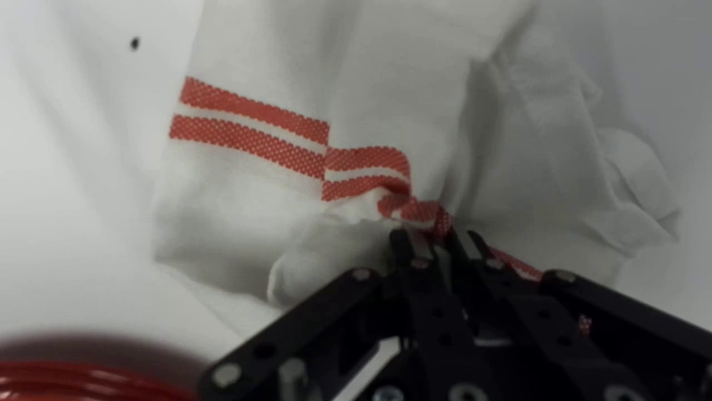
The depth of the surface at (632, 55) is 15.0 centimetres.
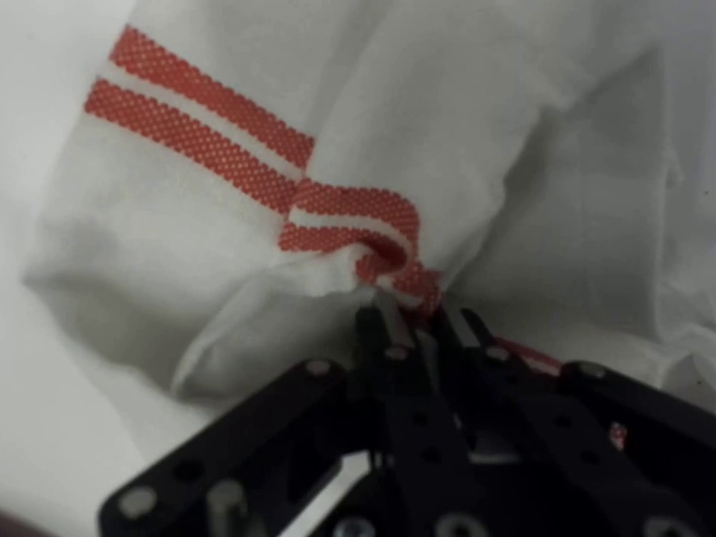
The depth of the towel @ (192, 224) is 14.9 centimetres.
